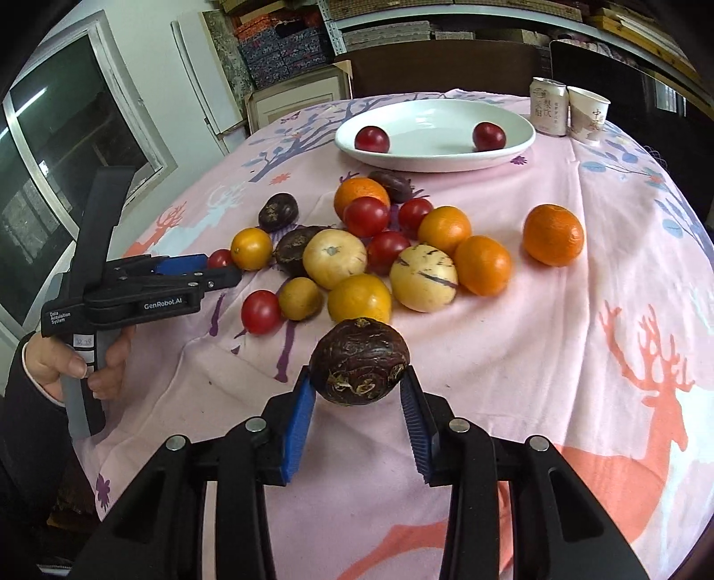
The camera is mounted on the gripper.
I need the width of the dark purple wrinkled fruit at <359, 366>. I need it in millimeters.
about 41 mm
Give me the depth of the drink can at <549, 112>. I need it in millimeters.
about 251 mm
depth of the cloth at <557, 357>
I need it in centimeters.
about 12 cm
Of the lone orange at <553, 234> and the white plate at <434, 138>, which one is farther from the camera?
the white plate
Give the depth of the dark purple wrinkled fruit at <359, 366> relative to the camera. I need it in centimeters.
about 10 cm
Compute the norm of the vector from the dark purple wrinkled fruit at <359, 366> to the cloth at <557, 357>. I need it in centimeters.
about 11 cm
